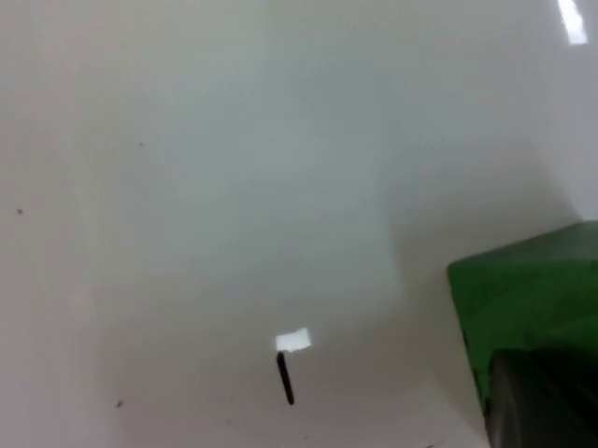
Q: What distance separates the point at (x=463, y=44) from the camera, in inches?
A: 6.6 in
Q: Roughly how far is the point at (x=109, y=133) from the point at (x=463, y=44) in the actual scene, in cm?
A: 10.3 cm
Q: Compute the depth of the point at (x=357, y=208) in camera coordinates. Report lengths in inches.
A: 6.0 in
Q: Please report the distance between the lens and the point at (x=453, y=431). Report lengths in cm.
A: 15.4 cm
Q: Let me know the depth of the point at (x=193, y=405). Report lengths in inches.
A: 5.2 in
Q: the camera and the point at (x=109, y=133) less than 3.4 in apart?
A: No
